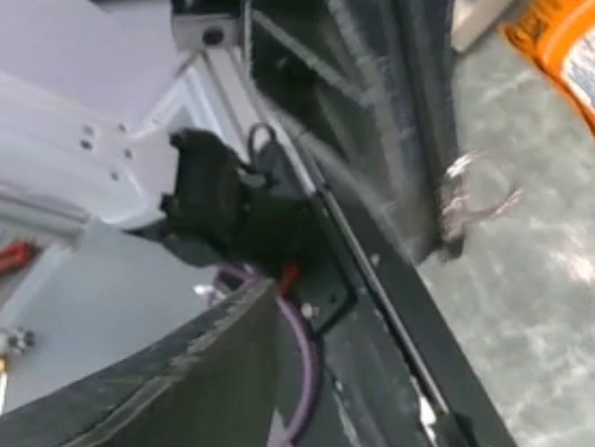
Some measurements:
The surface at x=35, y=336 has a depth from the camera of 1012 mm.
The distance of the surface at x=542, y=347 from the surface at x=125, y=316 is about 487 mm.
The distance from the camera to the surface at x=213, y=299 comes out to 783 mm.
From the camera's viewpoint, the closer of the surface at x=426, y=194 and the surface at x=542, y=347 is the surface at x=426, y=194.
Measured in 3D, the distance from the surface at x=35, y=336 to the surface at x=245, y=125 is 371 mm.
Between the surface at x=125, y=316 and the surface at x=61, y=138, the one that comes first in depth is the surface at x=61, y=138.
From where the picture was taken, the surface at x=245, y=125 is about 825 mm away.
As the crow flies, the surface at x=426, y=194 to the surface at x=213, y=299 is 606 mm.
